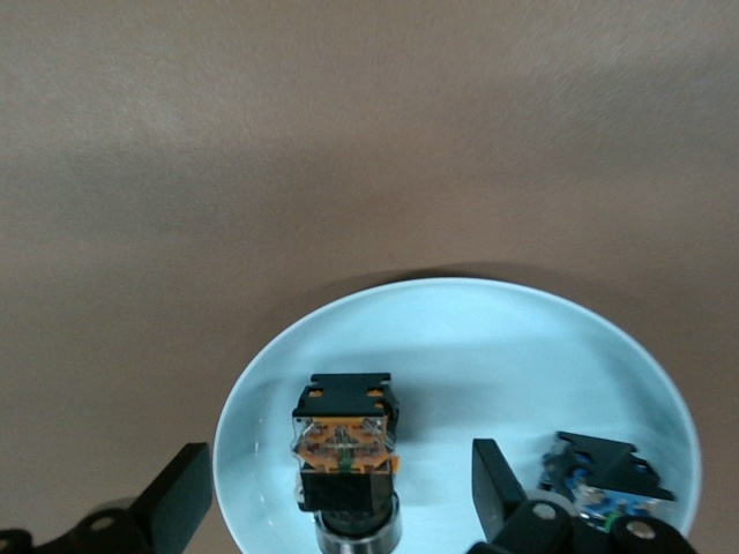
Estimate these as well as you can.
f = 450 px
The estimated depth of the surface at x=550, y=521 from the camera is 10.1 cm.
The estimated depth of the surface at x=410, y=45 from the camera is 13.8 cm.
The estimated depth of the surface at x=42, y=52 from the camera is 14.8 cm.
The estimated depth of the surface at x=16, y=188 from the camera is 16.5 cm.
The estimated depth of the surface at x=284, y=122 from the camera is 14.9 cm.
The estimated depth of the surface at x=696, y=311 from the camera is 15.8 cm.
